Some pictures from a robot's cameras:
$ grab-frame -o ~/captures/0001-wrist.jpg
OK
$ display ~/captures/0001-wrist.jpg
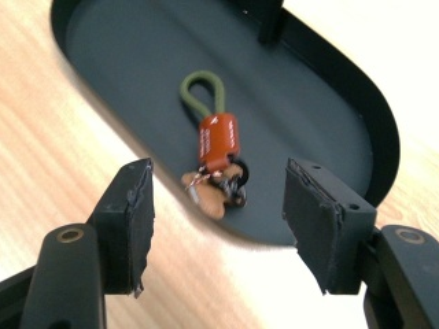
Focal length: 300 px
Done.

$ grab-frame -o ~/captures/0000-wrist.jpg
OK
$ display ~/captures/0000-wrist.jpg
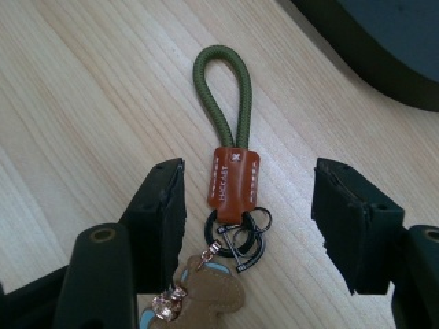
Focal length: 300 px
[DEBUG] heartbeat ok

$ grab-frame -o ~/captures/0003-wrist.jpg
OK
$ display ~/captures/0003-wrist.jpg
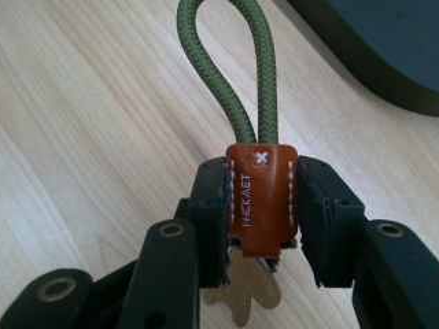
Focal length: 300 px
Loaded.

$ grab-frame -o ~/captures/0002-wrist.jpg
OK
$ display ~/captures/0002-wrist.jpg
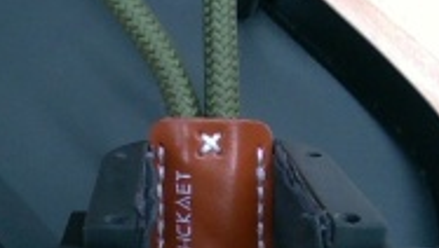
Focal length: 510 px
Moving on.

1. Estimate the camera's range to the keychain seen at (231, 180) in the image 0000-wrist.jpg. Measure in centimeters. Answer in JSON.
{"estimate_cm": 15.7}
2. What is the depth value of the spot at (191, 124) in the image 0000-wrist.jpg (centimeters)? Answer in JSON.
{"estimate_cm": 17.5}
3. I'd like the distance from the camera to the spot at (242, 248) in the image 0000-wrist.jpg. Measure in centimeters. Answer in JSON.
{"estimate_cm": 15.8}
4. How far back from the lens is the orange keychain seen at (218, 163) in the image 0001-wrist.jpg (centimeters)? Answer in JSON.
{"estimate_cm": 17.7}
